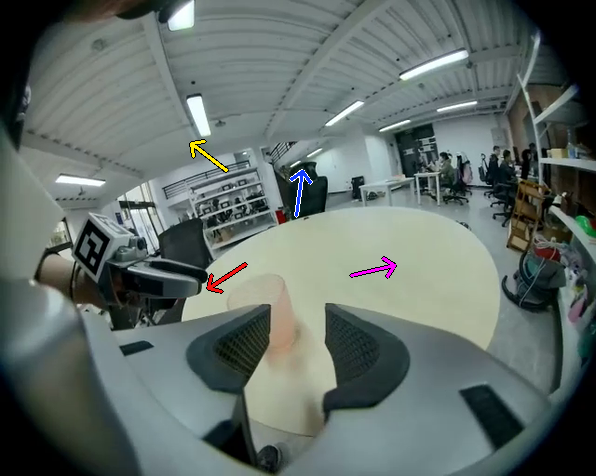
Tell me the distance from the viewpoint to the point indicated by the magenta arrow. Approximately 11.7 inches.
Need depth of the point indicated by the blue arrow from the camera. Around 45.2 inches.
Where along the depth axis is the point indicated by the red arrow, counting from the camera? It's about 16.3 inches away.
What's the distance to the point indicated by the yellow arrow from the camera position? 106.2 inches or so.
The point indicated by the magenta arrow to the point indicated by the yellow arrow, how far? They're about 174.6 inches apart.
